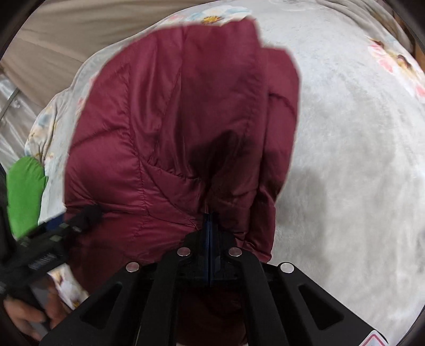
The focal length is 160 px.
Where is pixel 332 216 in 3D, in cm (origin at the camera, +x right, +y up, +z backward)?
(11.8, -3.6, -13.0)

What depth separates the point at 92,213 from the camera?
120 millimetres

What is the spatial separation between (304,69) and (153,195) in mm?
248

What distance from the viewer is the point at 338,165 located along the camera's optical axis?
13.8cm

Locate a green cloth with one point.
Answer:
[23, 192]

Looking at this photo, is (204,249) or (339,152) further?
(339,152)

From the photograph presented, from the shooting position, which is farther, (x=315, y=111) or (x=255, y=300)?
(x=315, y=111)

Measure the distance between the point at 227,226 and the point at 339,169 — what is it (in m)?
0.134

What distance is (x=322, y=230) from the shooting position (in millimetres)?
131

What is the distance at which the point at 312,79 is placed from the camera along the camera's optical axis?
0.524 ft

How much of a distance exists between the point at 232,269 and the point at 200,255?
0.018 meters

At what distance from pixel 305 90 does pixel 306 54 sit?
0.104 meters

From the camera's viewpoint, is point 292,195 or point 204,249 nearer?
point 204,249

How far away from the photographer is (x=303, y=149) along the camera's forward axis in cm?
15.0

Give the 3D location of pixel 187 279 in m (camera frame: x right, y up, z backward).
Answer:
(-0.012, -0.044, -0.063)

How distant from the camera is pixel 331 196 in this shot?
135 millimetres

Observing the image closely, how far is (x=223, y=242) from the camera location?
0.088 m

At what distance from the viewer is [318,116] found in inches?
5.83
